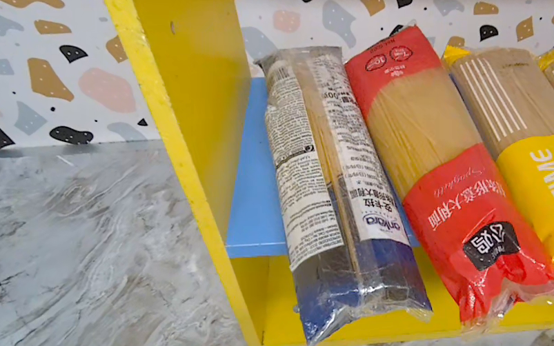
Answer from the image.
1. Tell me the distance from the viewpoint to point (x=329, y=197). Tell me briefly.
Point (x=329, y=197) has a depth from the camera of 12.3 in.
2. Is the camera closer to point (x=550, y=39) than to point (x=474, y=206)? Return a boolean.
false
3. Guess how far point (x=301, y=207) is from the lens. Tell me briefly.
In camera coordinates, point (x=301, y=207) has a depth of 12.3 in.
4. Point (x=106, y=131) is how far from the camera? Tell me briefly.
From the lens, point (x=106, y=131) is about 27.9 in away.
